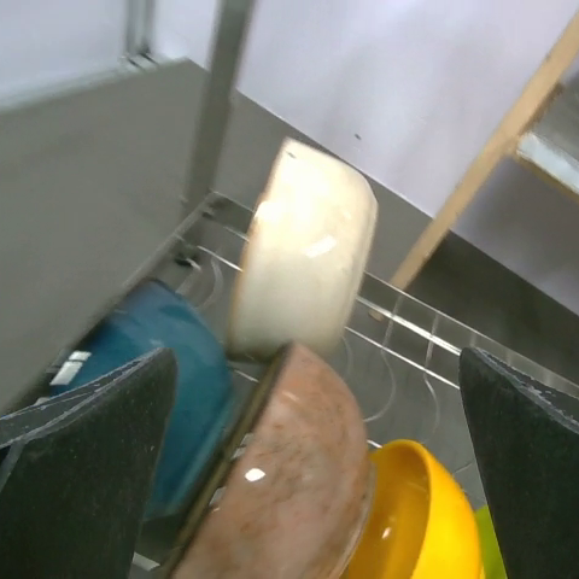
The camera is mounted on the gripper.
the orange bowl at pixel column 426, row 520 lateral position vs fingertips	47mm right
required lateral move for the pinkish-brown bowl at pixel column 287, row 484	left
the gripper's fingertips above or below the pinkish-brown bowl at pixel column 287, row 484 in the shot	above
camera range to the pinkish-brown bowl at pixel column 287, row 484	172mm
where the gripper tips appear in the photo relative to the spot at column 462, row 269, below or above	below
